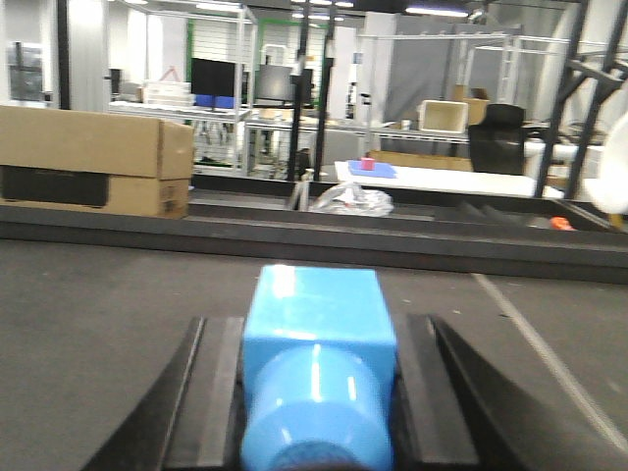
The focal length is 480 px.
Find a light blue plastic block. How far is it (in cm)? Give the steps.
Pixel: (316, 310)
Edge pixels: (242, 367), (395, 369)
Apparent size = √((395 - 242)² + (369 - 367)²) = 153 px
Physical size ≈ 2.9 cm
Distance from the camera = focal length × physical size / apparent size = 480 × 2.9 / 153 = 9.1 cm
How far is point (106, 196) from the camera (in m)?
1.051
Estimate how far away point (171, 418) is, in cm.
8.1
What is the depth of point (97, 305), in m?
0.808
